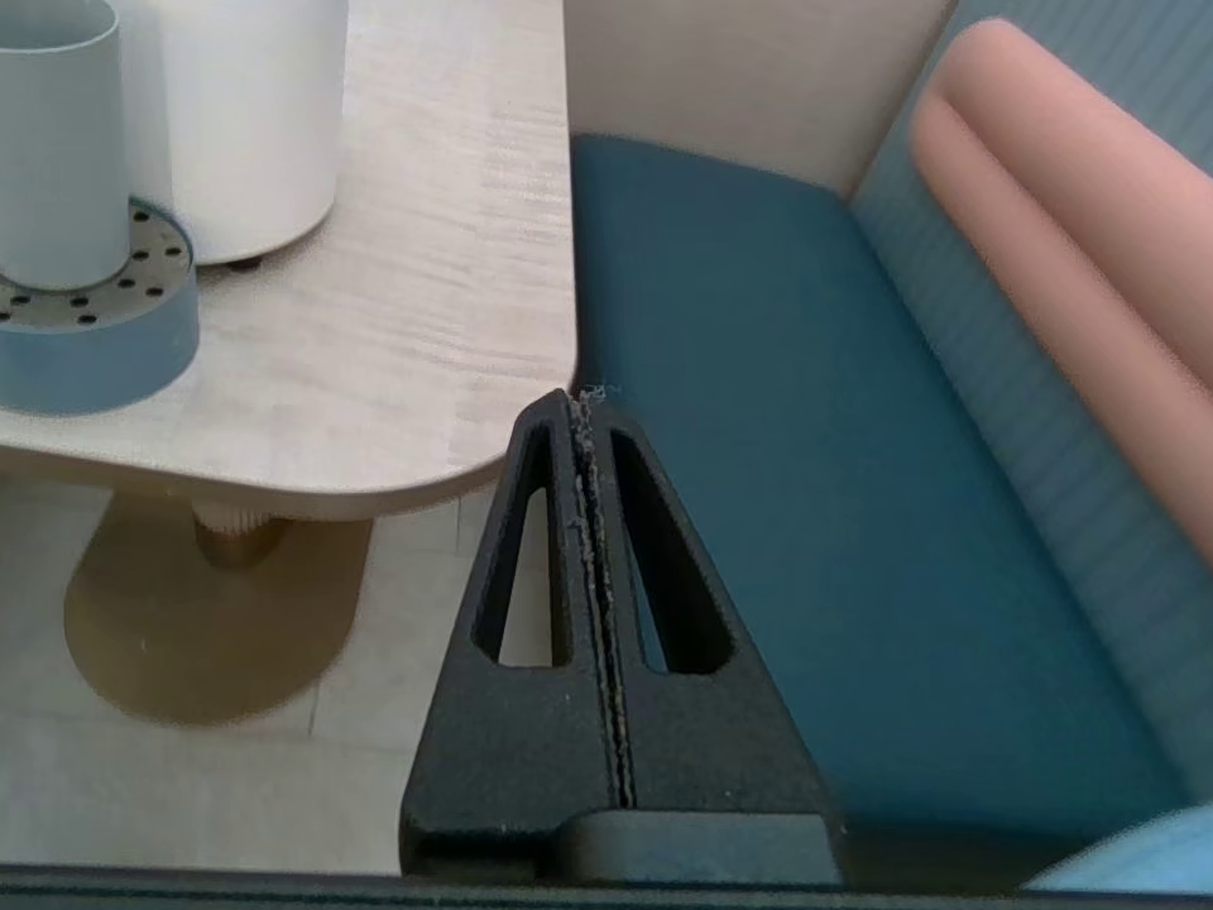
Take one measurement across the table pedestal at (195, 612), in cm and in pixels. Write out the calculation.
Physical size: about 38.9 cm
Edges: (66, 598), (347, 630)
Size in the image = sqrt((347 - 66)^2 + (630 - 598)^2) = 283 px
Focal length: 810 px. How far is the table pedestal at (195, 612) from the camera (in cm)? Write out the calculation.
Depth = focal length * physical size / size in the image = 810 * 38.9 / 283 = 111.3 cm
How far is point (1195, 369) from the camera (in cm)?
73.9
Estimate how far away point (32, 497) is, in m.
1.216
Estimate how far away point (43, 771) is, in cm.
95.5
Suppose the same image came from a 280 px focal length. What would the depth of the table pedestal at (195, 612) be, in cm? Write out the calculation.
Depth = focal length * physical size / size in the image = 280 * 38.9 / 283 = 38.5 cm
